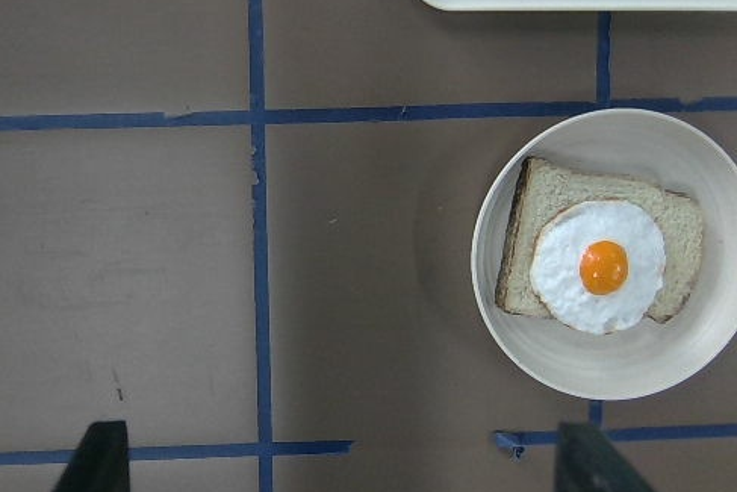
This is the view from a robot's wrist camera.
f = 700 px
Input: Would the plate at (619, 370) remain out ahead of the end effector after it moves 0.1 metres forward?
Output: Yes.
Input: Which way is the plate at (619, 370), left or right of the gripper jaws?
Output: Right.
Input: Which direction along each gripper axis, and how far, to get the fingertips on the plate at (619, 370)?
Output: Right: 0.221 metres, then down: 0.108 metres, then forward: 0.323 metres.
